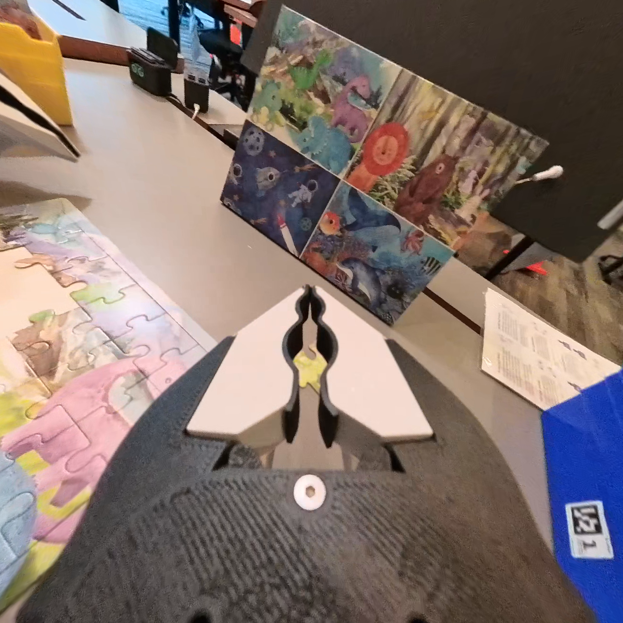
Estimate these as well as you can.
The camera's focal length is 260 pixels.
Of point (14,379) and point (317,7), the one farther from the camera is point (317,7).
Of the two, point (46,439) and point (206,195), the farther is point (206,195).
Looking through the camera, point (82,285) is about 9.3 inches away.
The range from the camera to point (455,432) is 2.5 inches.
